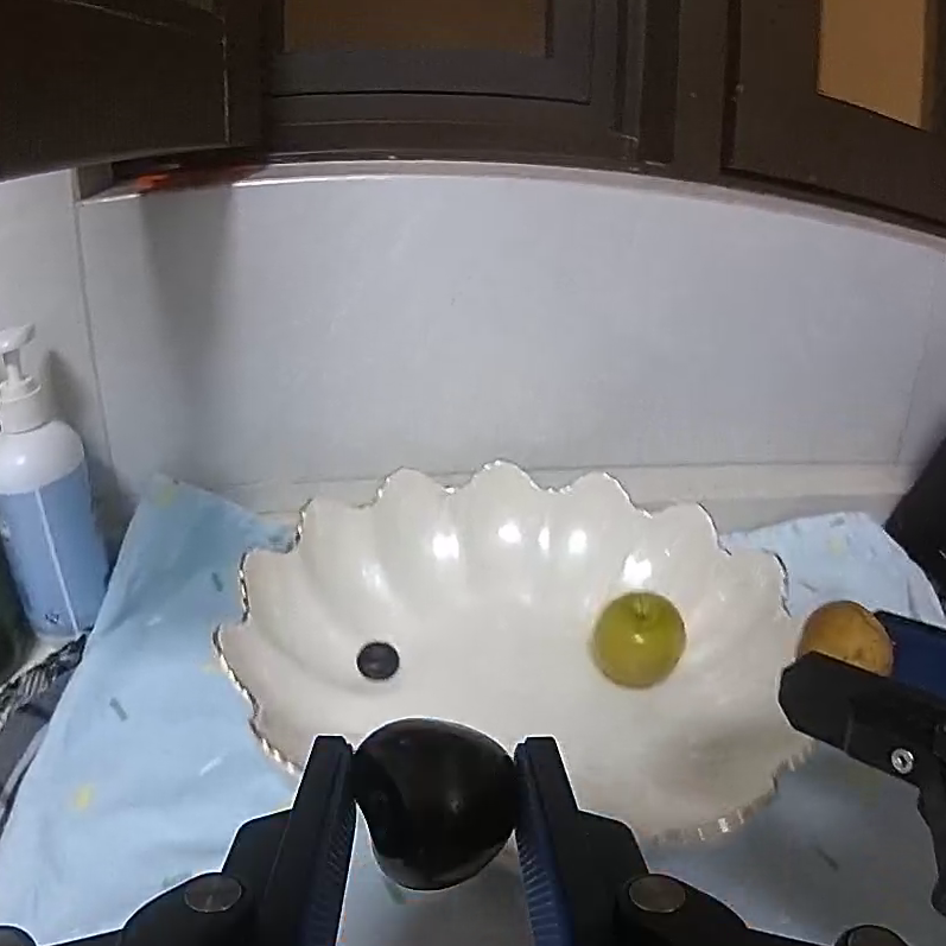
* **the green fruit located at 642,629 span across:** 4.8 cm
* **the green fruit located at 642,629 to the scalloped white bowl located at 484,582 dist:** 11.2 cm
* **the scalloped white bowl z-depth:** 43.2 cm
